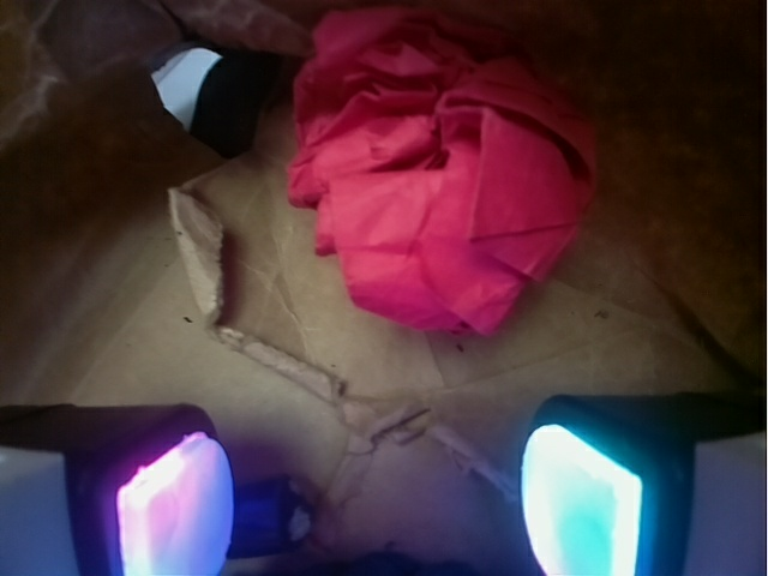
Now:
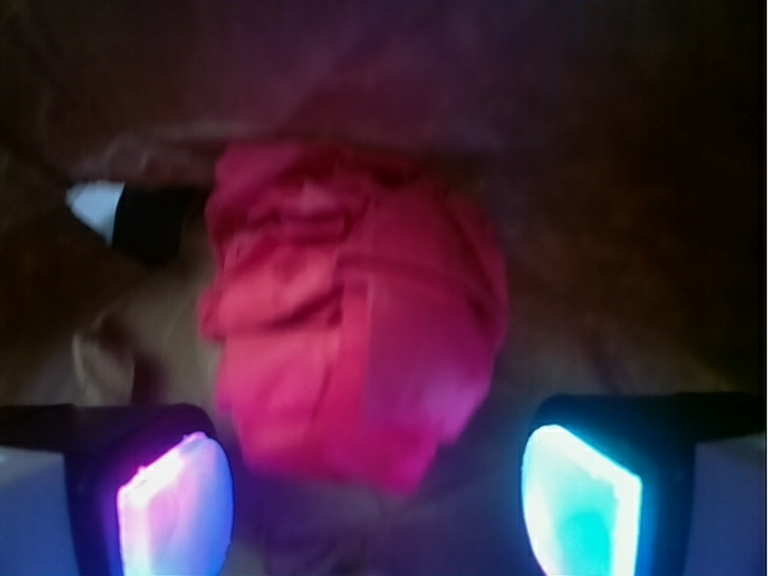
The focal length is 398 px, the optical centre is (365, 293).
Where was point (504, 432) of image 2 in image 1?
[562, 326]
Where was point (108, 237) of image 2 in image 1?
[187, 120]
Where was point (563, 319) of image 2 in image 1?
[627, 225]
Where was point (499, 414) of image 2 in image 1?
[559, 310]
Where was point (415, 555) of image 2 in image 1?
[474, 425]
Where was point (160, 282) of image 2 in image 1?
[235, 168]
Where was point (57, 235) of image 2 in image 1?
[139, 114]
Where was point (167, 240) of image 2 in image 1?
[245, 127]
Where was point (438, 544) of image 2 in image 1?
[496, 417]
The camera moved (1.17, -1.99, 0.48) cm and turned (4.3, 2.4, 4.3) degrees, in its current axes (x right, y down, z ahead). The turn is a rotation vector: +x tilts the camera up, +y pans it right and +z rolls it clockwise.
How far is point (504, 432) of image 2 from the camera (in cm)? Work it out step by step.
In image 1: (562, 326)
Lens distortion: small
Corrected for the turn = (562, 326) rotated by (-4.3, -2.4, -4.3) degrees = (546, 341)
Shift in y = 341 - 432 = -91 px
Pixels from centre = 341 - 293 = 48 px
Depth = (focal length * move down - pixels from centre * move ahead) / shift = (398 * (-1.99) - 48 * 0.48) / (-91) = (-792.02 - 23.04) / (-91) = -815.06 / (-91) = 9.0 cm
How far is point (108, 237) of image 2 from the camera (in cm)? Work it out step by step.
In image 1: (187, 120)
Lens distortion: too large to triangulate
Depth by eye: about 10.0 cm
